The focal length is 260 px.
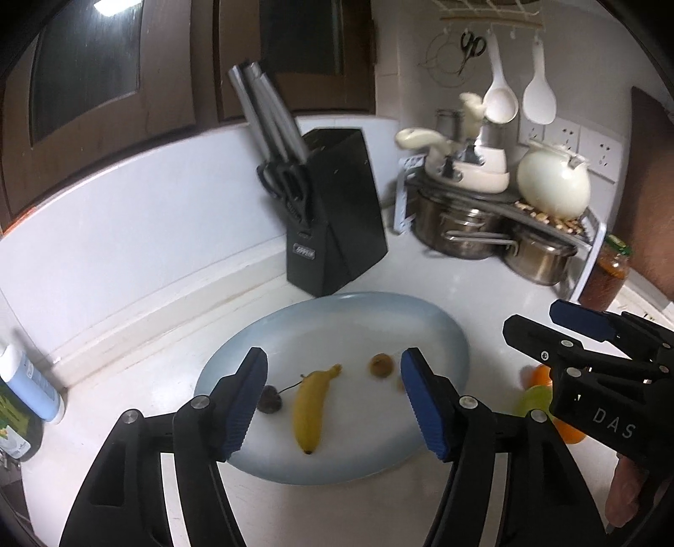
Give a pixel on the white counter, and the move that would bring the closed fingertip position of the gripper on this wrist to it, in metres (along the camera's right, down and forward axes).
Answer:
[485,286], offset (0.257, -0.033, 0.257)

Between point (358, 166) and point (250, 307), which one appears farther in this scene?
point (250, 307)

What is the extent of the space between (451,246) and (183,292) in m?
0.461

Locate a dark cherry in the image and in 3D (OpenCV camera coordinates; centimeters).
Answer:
(270, 399), at (-6.0, 10.7, 22.4)

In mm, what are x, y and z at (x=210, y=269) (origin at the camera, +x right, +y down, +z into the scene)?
(-182, -24, 352)

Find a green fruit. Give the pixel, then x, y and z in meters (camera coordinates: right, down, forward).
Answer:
(535, 400), at (0.197, 0.112, 0.177)

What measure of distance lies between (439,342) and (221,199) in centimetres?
33.8

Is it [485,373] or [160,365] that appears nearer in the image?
[485,373]

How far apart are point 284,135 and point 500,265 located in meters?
0.448

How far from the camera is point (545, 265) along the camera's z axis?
13.99 inches

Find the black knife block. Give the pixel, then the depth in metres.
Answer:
(333, 219), 0.314 metres

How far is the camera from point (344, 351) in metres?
0.295

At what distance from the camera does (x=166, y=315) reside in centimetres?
31.6

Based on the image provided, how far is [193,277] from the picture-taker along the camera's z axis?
0.337 meters

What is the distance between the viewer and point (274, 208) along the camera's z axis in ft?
1.252

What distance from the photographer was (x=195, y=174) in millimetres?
275

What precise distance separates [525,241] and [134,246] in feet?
2.002

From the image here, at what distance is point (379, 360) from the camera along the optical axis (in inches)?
10.01

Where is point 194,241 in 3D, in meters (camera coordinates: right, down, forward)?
(-0.193, -0.062, 0.317)

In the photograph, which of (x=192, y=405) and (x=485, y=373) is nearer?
(x=192, y=405)

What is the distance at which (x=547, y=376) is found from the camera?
0.200 meters

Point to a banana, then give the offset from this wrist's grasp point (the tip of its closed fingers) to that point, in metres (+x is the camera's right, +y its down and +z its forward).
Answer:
[310, 410], offset (-0.021, 0.075, 0.078)
